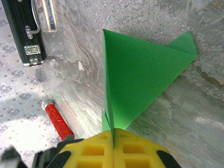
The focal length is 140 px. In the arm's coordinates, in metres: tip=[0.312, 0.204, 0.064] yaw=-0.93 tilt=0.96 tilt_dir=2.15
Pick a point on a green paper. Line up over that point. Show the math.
Green paper: pixel (140, 79)
Spot straight below the gripper: (160, 111)
Error right in the picture ≈ -0.011 m
Error up in the picture ≈ 0.031 m
Picture right, in the arm's axes = (cos(yaw), sin(yaw)) = (cos(-0.93), sin(-0.93)) = (0.598, -0.802)
Picture up, in the arm's axes = (-sin(yaw), cos(yaw)) = (0.802, 0.598)
Move = error right · picture right + error up · picture up = -0.011 · (0.598, -0.802) + 0.031 · (0.802, 0.598) = (0.018, 0.027) m
New position = tip + move = (0.312, 0.204) + (0.018, 0.027) = (0.330, 0.231) m
Distance to move = √(0.018² + 0.027²) = 0.032 m
Already lined up (within 0.02 m)? 0.032 ≥ 0.02, so no
